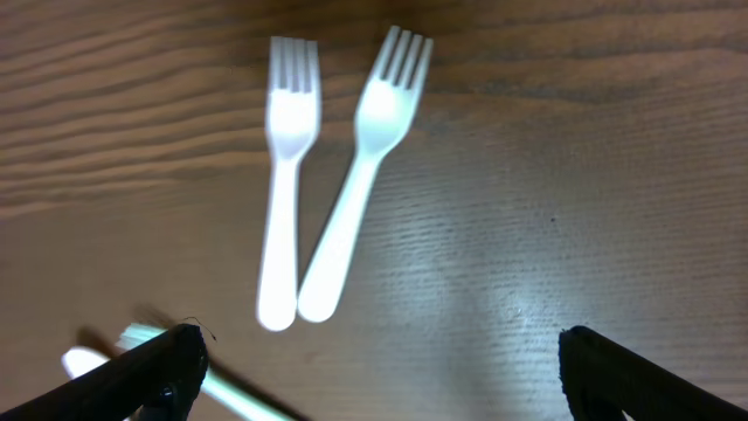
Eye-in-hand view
Question: sideways offset the fork @ [388, 103] vs gripper
Answer: 0.6 centimetres right.

Question: I want to point straight at the fork @ [388, 103]. In my camera view, up or down?
1: down
2: up
Answer: 2

Question: Need depth of the fork @ [388, 103] from the camera.
1: 18.3 centimetres
2: 29.0 centimetres
Answer: 1

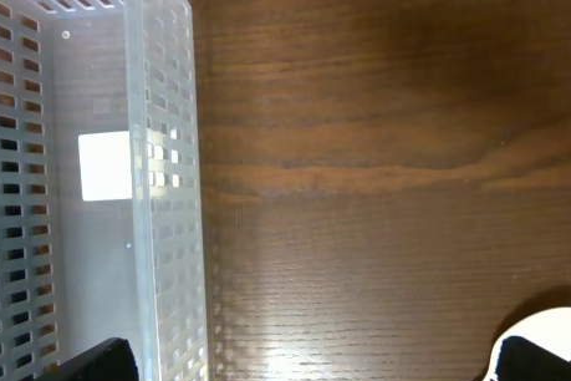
Question: sideways offset the white spoon @ [554, 329] vs gripper
1: 14.4 centimetres right
2: 14.4 centimetres left
Answer: 1

Question: Need depth of the white spoon @ [554, 329] from the camera.
1: 36.5 centimetres
2: 56.3 centimetres
3: 23.6 centimetres
Answer: 3

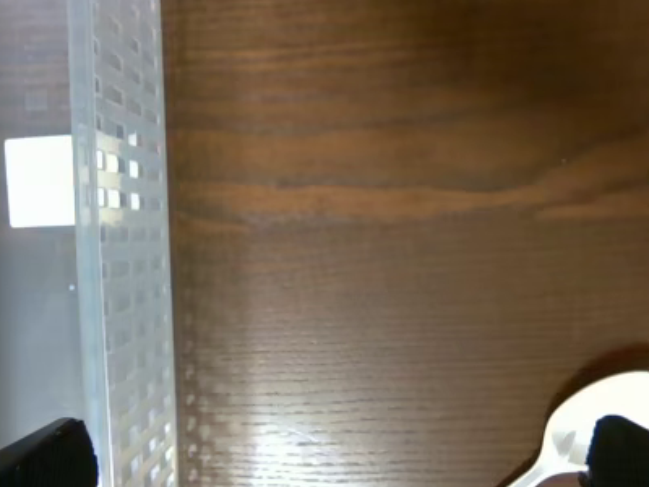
Question: sideways offset the white spoon @ [630, 393] vs gripper
1: 13.6 centimetres right
2: 13.6 centimetres left
Answer: 1

Question: Need depth of the white spoon @ [630, 393] from the camera.
1: 11.9 centimetres
2: 16.9 centimetres
3: 33.9 centimetres
4: 23.9 centimetres
Answer: 4

